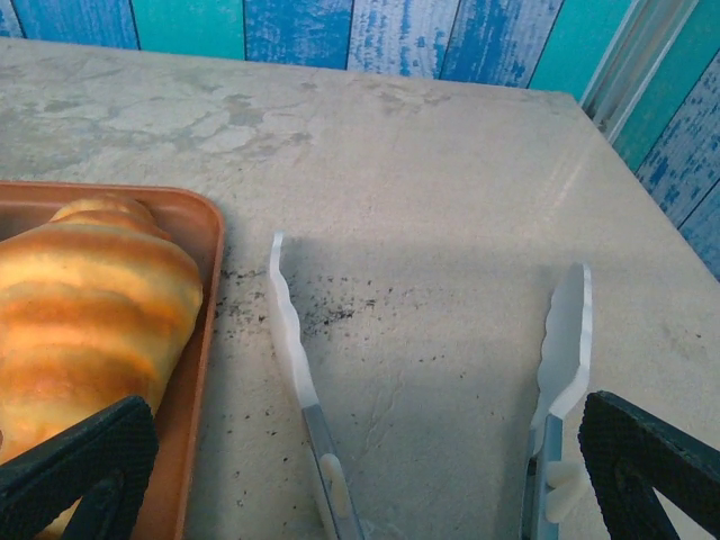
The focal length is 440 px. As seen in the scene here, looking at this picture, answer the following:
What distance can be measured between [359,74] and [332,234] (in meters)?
0.214

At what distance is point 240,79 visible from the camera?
14.40 inches

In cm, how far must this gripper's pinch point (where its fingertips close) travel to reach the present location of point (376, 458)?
8.8

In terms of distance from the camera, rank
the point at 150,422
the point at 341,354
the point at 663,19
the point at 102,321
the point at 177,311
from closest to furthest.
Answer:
the point at 150,422 → the point at 102,321 → the point at 177,311 → the point at 341,354 → the point at 663,19

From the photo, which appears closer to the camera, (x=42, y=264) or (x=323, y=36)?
(x=42, y=264)

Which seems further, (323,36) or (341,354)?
(323,36)

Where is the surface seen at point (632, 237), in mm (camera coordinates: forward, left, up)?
(289, -181, 20)

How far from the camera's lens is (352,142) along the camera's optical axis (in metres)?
0.323

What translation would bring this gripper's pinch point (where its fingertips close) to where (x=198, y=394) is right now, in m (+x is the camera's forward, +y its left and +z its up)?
(0.068, 0.062, -0.015)

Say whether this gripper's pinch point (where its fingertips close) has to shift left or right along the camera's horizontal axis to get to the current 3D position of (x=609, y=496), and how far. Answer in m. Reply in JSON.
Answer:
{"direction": "right", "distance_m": 0.047}

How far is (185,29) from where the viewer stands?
390 millimetres

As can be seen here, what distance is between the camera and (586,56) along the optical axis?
432mm

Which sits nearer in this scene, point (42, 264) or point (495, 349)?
point (42, 264)

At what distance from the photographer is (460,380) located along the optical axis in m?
0.201

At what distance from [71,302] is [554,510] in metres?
0.176

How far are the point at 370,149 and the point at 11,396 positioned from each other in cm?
25.2

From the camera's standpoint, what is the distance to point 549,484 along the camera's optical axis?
15.1 centimetres

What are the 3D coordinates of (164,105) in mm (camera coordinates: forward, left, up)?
(324, 144, 120)

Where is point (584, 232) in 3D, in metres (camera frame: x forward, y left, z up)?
(0.287, -0.147, 0.023)

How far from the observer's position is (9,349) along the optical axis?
0.140m

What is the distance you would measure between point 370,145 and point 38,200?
0.207m

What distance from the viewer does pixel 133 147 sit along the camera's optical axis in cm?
28.4

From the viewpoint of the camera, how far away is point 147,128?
0.301 meters

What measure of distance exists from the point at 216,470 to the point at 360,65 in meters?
0.382

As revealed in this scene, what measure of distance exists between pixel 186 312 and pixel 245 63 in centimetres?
29.1

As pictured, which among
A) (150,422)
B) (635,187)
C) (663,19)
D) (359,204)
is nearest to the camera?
(150,422)

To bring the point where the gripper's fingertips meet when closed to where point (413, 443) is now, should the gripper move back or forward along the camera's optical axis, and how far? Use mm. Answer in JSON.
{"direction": "forward", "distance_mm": 82}
